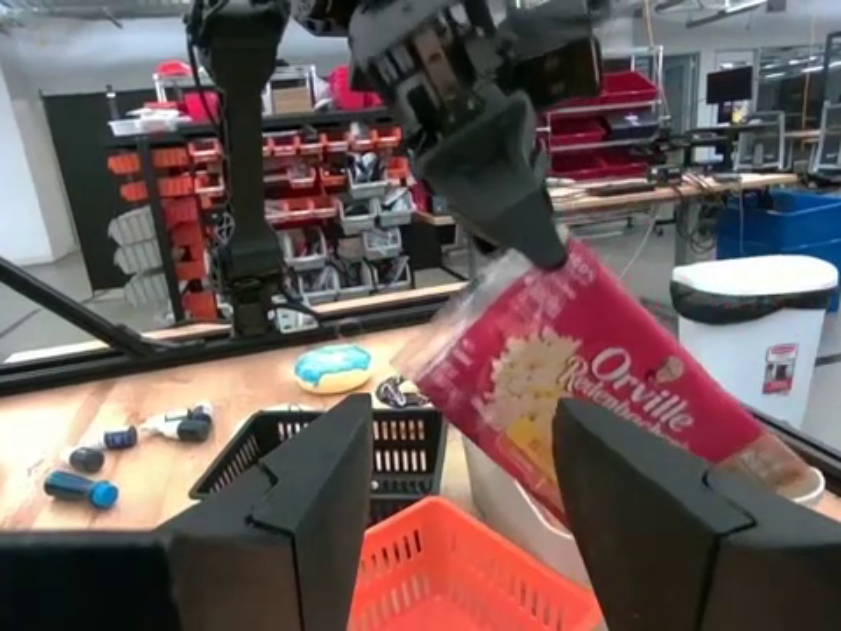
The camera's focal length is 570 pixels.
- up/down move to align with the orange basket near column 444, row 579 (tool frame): Down by 176 millimeters.
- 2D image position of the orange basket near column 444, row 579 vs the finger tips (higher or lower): Lower.
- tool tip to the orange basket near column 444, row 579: 222 millimeters.
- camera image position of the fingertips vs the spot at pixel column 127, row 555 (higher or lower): Higher.
